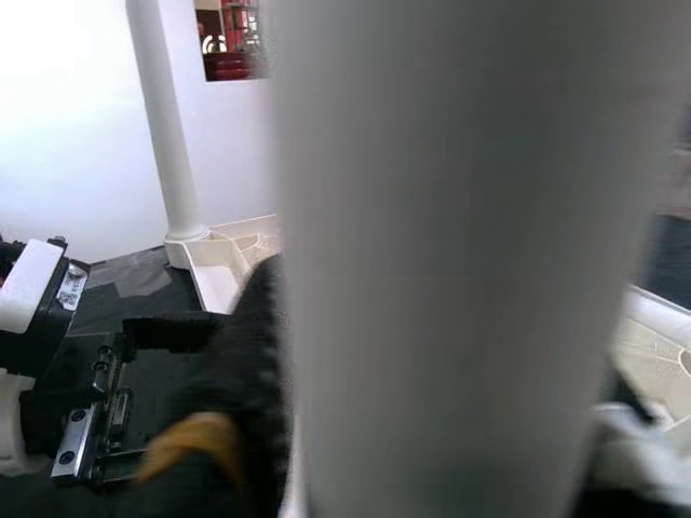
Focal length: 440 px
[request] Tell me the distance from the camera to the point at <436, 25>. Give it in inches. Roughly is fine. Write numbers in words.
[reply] Two inches
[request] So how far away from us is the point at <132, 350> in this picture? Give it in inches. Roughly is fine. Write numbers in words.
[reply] Nine inches
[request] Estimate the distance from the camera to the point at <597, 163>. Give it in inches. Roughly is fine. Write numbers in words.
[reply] Two inches
